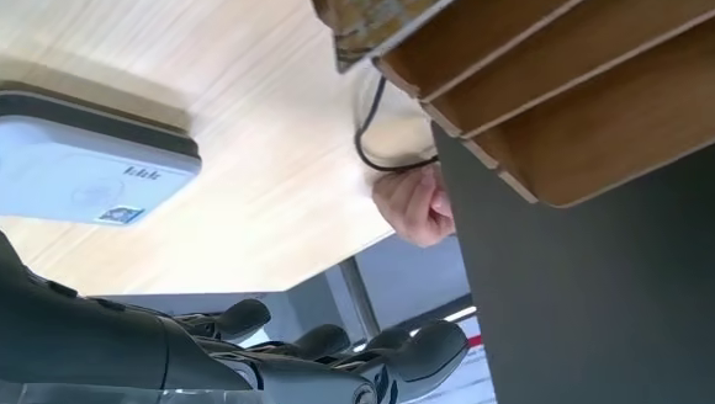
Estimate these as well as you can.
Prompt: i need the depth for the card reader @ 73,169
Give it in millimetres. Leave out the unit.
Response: 279

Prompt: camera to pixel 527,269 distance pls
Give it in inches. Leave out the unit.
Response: 12.3

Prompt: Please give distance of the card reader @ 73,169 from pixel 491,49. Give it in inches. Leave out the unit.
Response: 8.8

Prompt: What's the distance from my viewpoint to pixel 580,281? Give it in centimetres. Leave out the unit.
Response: 29.0

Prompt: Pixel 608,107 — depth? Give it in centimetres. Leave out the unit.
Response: 23.1

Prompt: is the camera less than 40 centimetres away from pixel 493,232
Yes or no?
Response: Yes.

